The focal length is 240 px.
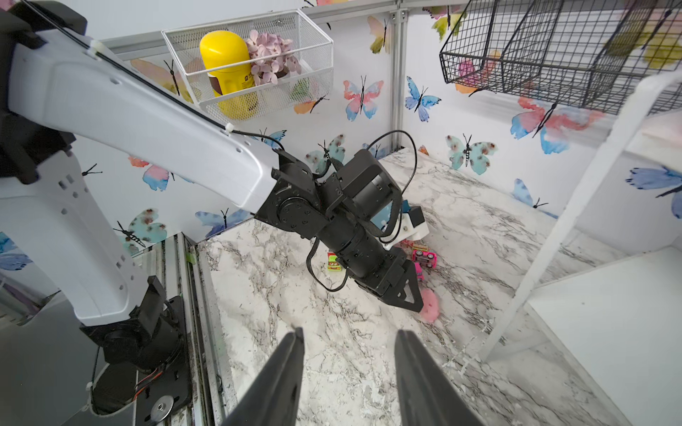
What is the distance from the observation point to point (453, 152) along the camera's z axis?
2.307 ft

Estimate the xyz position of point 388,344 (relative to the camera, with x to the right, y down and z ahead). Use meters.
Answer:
(0.074, 0.201, 0.387)

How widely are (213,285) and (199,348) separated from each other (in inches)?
4.78

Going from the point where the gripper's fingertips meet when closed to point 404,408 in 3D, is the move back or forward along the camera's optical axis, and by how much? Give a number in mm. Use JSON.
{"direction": "back", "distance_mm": 20}

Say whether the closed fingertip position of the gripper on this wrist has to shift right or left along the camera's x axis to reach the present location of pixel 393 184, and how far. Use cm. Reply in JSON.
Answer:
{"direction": "right", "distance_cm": 5.7}

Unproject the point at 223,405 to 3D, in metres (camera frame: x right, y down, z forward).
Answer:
(-0.180, 0.272, 0.357)

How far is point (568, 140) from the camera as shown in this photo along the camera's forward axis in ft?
1.537

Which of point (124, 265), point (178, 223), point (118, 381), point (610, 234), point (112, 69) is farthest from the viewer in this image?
point (178, 223)

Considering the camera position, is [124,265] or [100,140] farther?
[124,265]

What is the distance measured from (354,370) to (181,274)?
426 mm

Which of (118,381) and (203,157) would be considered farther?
(118,381)

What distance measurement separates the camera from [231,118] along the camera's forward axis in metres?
0.443

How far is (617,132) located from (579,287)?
0.183 m

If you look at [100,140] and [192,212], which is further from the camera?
[192,212]

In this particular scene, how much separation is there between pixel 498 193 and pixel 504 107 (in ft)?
0.639

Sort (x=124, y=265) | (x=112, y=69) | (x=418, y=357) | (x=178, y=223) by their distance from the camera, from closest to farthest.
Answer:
(x=418, y=357) → (x=112, y=69) → (x=124, y=265) → (x=178, y=223)

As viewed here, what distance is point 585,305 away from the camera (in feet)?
0.780

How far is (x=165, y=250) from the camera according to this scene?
598 mm

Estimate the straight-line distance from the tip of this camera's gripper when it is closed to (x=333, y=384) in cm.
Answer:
32.2

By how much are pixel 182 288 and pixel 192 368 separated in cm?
17.6

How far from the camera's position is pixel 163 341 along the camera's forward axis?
37.7 centimetres

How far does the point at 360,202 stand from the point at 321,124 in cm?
51.3

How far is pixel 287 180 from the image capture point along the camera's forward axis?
23.0cm

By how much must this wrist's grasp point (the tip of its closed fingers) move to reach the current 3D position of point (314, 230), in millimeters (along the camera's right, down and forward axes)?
(-32, -31, 168)

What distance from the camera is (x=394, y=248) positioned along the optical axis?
1.102ft

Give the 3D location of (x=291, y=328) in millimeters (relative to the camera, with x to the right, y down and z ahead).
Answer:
(-91, 193, 423)

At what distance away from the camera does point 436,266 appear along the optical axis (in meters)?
0.478
